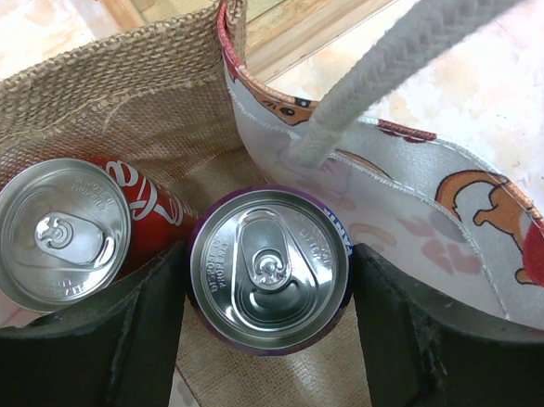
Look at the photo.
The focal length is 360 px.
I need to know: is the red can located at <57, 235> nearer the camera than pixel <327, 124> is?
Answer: no
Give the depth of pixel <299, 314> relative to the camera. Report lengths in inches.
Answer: 4.9in
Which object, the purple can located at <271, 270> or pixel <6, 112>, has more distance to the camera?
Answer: the purple can located at <271, 270>
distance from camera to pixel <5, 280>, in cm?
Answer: 11.5cm
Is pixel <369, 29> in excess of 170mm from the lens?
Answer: yes
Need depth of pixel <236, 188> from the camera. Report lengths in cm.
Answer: 23.8cm
